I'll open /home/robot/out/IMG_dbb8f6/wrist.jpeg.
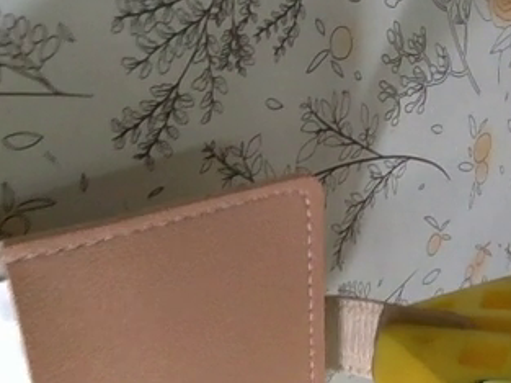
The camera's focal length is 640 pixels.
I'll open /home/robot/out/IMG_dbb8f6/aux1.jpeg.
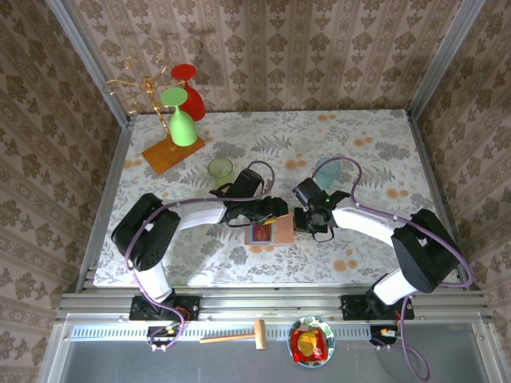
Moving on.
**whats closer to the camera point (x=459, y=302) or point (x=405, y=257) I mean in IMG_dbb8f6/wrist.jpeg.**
point (x=459, y=302)

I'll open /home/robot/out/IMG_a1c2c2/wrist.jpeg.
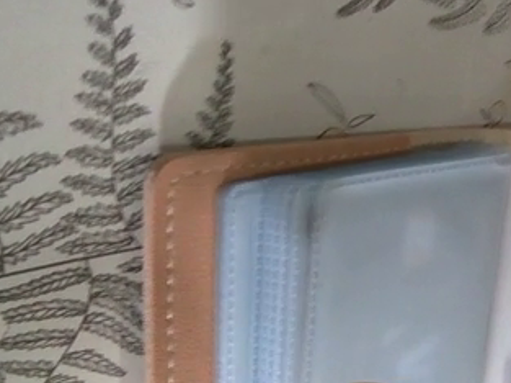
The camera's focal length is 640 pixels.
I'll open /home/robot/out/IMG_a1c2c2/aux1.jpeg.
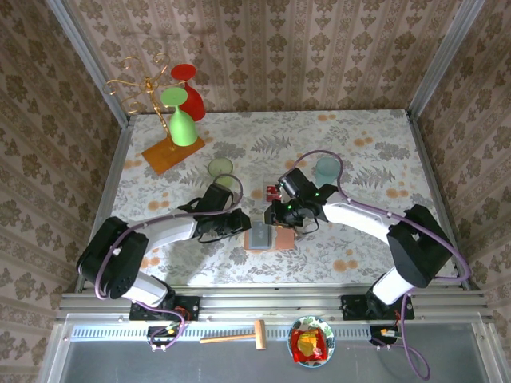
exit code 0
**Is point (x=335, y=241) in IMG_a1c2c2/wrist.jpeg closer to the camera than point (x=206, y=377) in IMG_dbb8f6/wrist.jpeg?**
yes

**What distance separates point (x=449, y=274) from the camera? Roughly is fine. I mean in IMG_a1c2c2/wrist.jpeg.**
~5 inches

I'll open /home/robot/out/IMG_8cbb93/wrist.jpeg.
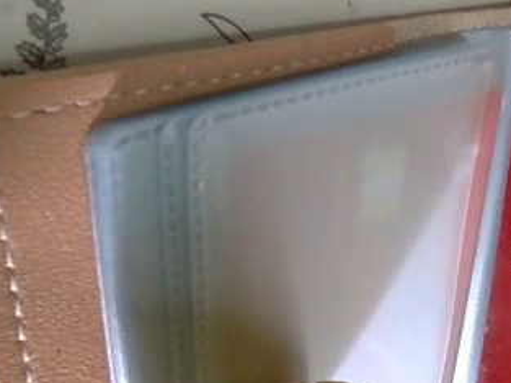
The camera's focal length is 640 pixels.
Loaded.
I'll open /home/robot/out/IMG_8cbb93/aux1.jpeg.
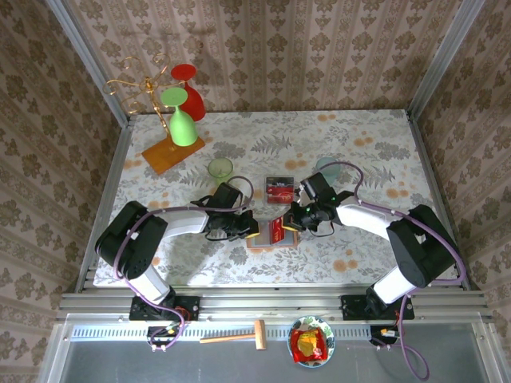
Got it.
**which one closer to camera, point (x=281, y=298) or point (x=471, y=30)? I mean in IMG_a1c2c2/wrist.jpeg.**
point (x=281, y=298)

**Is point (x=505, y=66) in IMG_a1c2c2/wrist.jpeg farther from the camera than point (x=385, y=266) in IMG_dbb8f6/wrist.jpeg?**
no

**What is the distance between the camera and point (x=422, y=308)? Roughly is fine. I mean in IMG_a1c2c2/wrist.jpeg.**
~5 inches

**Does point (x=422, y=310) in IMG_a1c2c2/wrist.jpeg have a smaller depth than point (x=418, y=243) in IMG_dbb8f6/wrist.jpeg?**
yes

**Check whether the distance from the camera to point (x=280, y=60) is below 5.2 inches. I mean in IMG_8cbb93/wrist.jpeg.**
yes

